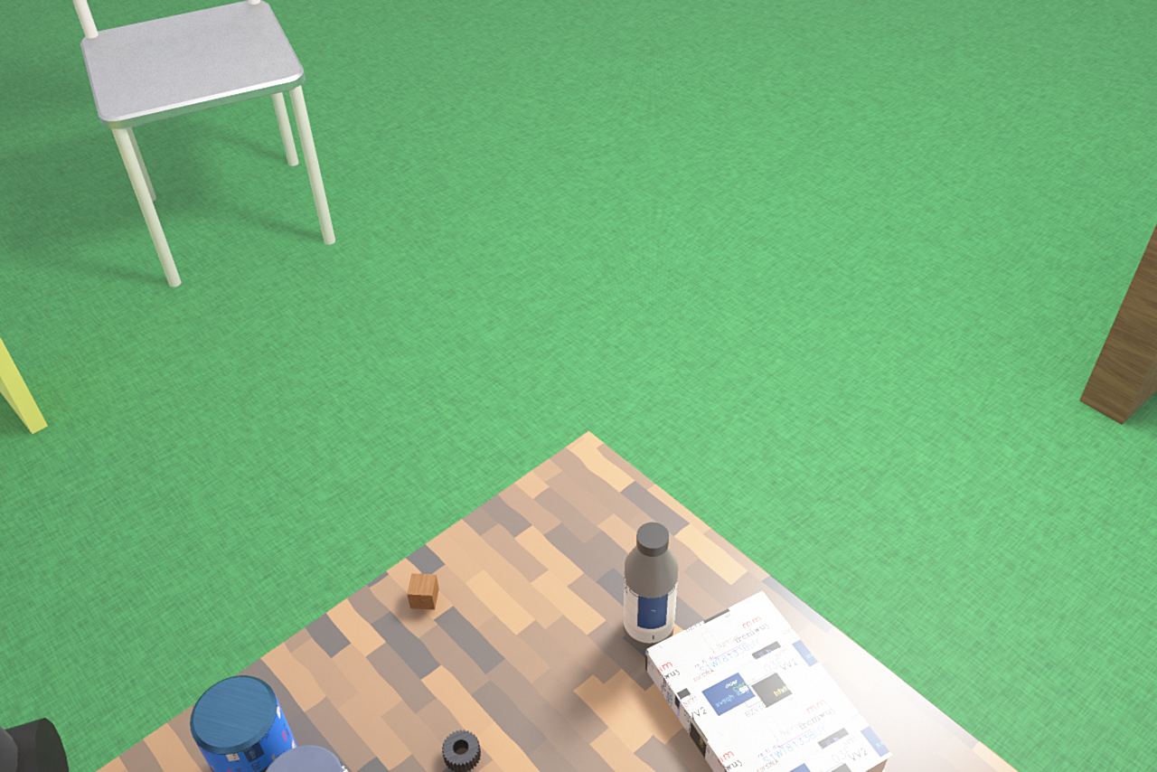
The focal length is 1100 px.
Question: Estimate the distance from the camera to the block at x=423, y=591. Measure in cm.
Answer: 112.8cm

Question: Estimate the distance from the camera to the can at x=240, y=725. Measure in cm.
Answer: 93.6cm

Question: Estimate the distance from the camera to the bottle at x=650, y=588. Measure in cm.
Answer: 102.5cm

